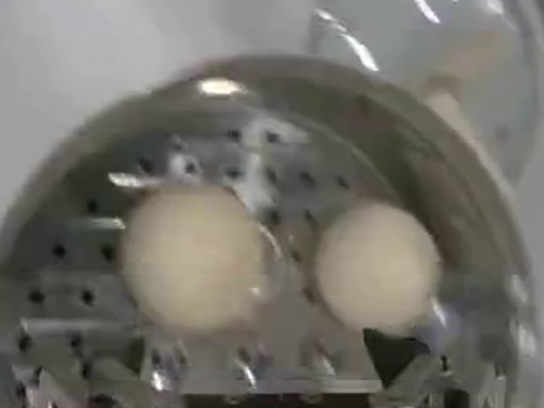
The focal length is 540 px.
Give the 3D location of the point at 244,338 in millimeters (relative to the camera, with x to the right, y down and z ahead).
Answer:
(-16, 76, 303)

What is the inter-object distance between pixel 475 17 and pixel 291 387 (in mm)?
479

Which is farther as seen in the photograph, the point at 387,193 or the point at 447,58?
the point at 447,58

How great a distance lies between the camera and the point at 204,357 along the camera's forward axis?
292 mm

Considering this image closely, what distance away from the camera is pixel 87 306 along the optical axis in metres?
0.266

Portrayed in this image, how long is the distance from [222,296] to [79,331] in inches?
3.08

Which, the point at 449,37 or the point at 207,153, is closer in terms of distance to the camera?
the point at 207,153

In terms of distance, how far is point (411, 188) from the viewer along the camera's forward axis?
32.7cm

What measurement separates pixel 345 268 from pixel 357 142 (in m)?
0.079

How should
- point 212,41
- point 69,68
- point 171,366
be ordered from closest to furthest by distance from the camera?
point 171,366 < point 69,68 < point 212,41

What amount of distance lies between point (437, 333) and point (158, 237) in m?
0.195

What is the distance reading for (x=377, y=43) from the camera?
0.548 m

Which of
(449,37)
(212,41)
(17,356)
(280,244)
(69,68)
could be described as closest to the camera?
(17,356)

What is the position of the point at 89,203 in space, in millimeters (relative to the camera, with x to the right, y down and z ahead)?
(-95, 0, 271)

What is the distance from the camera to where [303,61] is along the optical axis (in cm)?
24.9

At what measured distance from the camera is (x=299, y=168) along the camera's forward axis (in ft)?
1.071

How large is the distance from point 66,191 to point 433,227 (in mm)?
210

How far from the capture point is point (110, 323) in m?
0.271

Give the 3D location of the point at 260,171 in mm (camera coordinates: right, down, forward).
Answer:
(-7, -19, 315)

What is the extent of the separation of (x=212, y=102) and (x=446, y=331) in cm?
20.0

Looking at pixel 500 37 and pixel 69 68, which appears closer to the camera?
pixel 69 68

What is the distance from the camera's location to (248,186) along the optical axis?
1.023ft

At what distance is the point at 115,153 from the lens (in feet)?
0.912
